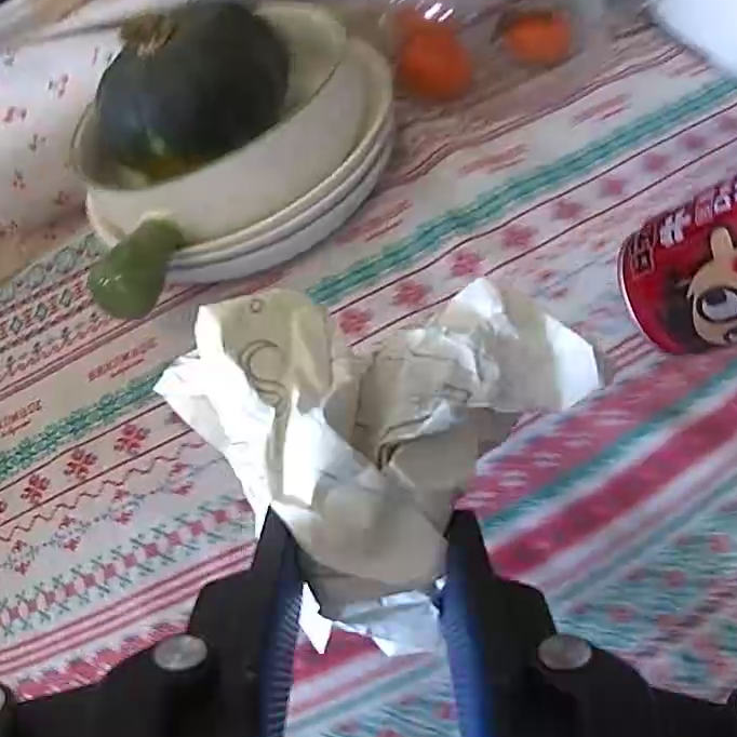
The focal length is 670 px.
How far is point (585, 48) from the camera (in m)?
0.351
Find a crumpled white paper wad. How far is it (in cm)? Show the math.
Position in the image: (388, 428)
Opposite edges: (194, 323), (460, 497)
Span in the image = √((460 − 194)² + (497 − 323)²) = 318 px
Actual span ≈ 5.9 cm
Depth = focal length × actual span ÷ span in the image = 670 × 5.9 ÷ 318 = 12.4 cm
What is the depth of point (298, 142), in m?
0.265
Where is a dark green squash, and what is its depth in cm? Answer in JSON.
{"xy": [193, 88], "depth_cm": 26.7}
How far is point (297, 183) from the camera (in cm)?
27.5
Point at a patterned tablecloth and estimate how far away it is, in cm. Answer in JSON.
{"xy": [723, 601], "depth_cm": 18.8}
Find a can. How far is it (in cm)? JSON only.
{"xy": [734, 255], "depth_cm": 15.6}
